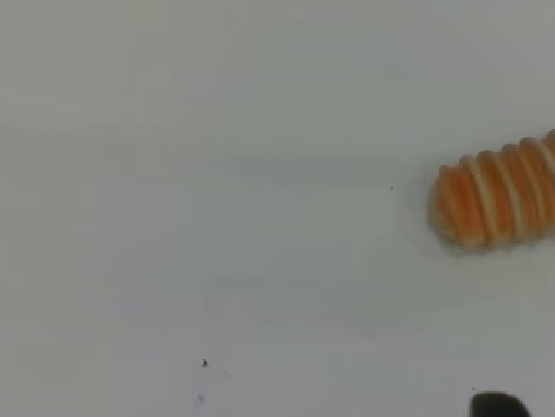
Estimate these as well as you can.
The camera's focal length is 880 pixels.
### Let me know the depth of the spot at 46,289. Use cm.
53.5 centimeters

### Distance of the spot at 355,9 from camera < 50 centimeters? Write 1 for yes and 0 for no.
0

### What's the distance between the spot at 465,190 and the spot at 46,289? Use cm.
25.4 centimeters

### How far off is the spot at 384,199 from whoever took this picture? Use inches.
21.9 inches

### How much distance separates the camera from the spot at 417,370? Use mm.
497 millimeters

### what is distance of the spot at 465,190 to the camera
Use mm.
516 millimeters

